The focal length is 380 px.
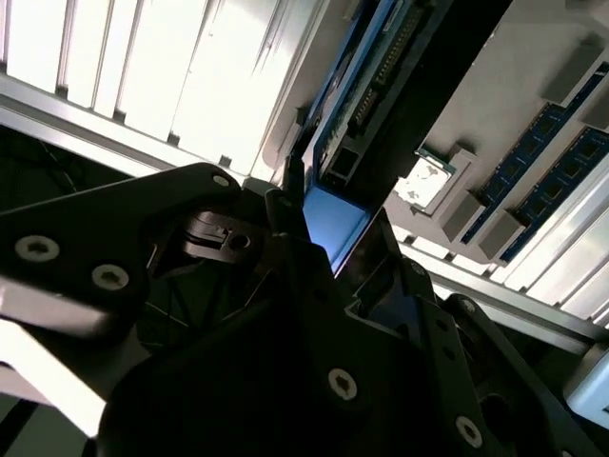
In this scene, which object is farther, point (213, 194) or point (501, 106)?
point (501, 106)

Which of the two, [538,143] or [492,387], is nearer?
[492,387]

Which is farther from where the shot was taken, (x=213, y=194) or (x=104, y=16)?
(x=104, y=16)

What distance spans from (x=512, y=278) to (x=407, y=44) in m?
0.286

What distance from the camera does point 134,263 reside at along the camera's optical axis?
69 millimetres

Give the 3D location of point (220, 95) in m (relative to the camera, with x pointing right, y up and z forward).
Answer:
(-0.057, 0.089, 0.256)

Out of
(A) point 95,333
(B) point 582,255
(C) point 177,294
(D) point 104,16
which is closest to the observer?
(A) point 95,333

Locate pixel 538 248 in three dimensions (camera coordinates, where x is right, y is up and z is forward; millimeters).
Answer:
(196, -19, 311)

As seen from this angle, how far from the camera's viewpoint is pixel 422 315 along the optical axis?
9.5cm

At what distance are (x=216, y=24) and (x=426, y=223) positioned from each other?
7.91 inches

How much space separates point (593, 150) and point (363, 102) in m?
0.214

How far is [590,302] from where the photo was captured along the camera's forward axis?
1.106 feet

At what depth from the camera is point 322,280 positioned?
8.7cm

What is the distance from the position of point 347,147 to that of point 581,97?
0.192 metres

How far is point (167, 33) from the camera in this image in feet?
0.781

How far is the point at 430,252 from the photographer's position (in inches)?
12.35

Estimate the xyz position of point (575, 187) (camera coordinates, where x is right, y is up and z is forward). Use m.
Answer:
(0.179, 0.026, 0.245)

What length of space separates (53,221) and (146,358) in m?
0.031

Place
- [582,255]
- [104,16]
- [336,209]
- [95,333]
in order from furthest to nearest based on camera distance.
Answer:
[582,255] > [104,16] > [336,209] > [95,333]

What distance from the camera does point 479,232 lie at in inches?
11.11

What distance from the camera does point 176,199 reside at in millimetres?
92

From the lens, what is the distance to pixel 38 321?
0.061 metres

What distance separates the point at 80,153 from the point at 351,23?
0.212 meters
